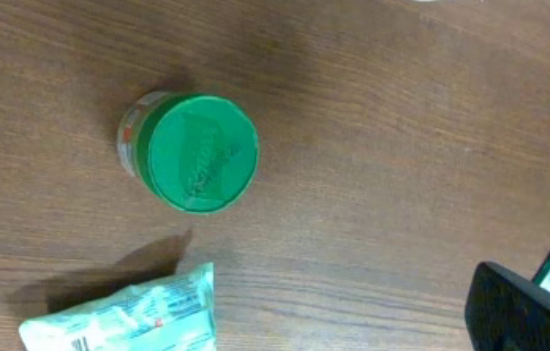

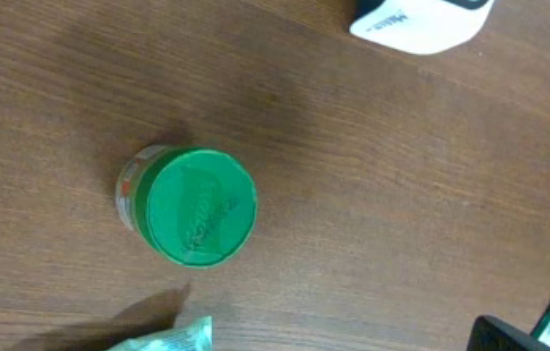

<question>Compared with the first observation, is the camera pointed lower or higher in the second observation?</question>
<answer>higher</answer>
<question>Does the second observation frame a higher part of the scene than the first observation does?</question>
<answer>yes</answer>
